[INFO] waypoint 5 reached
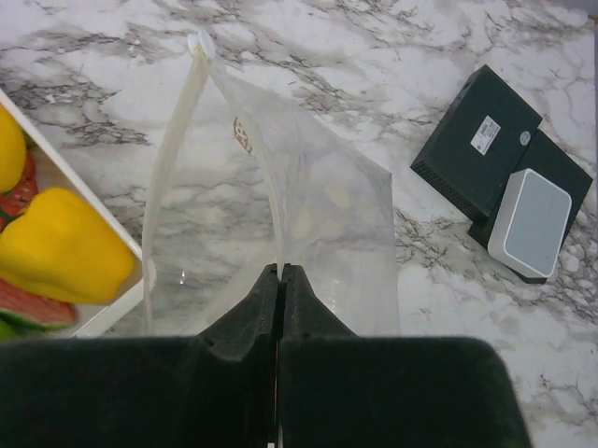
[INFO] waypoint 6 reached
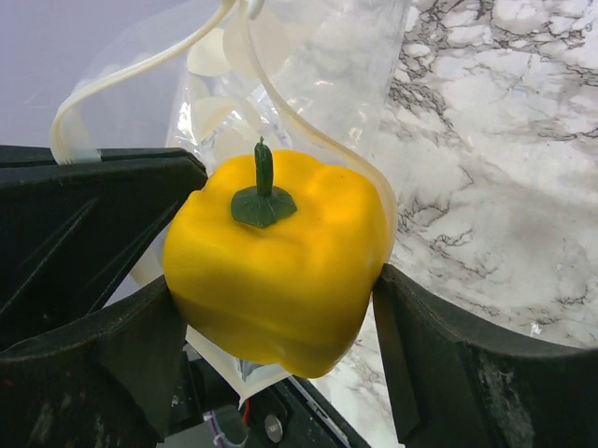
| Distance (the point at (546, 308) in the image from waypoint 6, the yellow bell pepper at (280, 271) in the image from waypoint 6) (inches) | 8 |
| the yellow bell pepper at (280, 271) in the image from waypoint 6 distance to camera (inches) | 4 |
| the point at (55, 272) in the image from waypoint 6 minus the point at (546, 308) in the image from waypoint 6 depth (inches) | -5 |
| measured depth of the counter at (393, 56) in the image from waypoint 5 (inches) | 17 |
